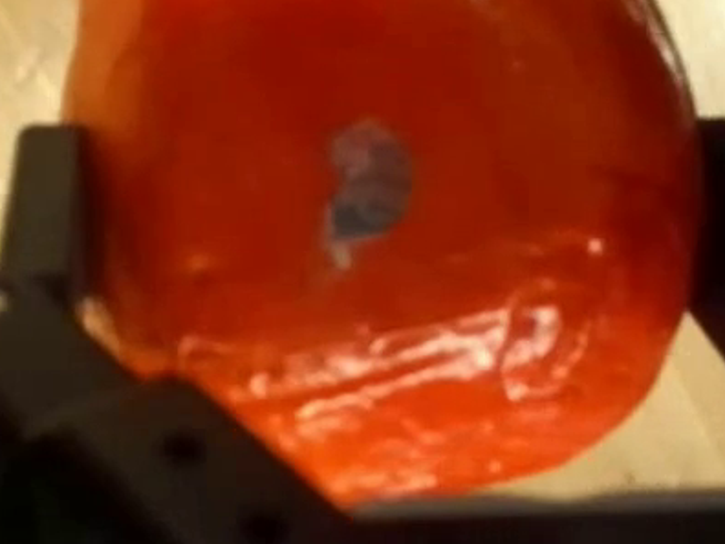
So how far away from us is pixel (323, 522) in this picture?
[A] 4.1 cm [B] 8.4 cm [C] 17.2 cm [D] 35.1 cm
[B]

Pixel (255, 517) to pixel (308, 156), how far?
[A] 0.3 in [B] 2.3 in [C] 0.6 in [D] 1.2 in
[B]

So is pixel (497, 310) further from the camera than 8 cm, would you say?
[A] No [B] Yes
[B]

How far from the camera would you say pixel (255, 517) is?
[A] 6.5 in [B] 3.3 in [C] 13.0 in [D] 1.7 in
[B]

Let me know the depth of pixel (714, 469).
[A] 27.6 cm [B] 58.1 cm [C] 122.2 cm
[A]

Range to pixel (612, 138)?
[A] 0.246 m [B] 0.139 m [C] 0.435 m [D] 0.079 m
[B]

